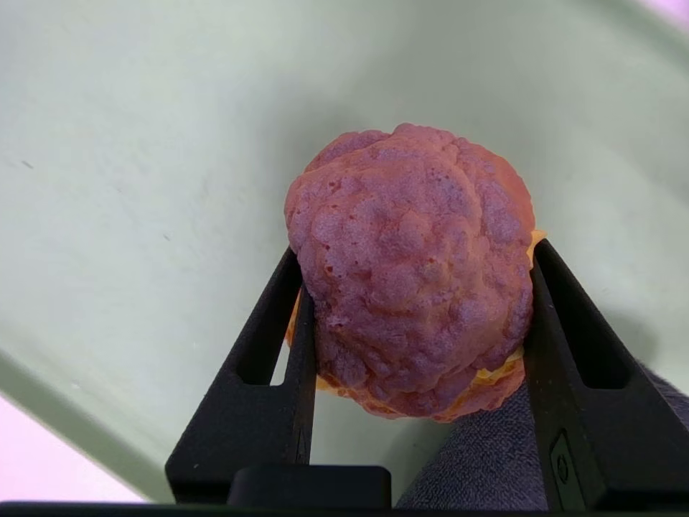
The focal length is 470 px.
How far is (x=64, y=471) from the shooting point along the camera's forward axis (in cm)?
22.3

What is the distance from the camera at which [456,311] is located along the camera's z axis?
0.096m

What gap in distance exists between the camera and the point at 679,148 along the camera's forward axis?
0.165m

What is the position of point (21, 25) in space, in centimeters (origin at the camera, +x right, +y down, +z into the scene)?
(-13.3, -9.6, 20.0)

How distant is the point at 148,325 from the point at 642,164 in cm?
21.0

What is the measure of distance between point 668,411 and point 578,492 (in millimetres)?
21

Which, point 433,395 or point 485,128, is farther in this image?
point 485,128

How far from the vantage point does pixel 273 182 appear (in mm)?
190

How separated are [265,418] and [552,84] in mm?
158

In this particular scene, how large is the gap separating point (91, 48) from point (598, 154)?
0.677ft

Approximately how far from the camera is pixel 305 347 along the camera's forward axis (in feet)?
0.327

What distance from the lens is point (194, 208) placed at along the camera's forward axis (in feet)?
0.646

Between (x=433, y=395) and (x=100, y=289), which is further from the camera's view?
(x=100, y=289)

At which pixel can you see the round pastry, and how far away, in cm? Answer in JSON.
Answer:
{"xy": [413, 273], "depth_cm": 9.4}

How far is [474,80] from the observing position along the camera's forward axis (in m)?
0.174

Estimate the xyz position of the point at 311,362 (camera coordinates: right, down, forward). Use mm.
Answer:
(-7, 23, 105)

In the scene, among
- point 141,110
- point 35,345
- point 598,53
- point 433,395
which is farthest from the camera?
point 35,345

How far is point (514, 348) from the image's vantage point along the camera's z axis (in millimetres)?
105
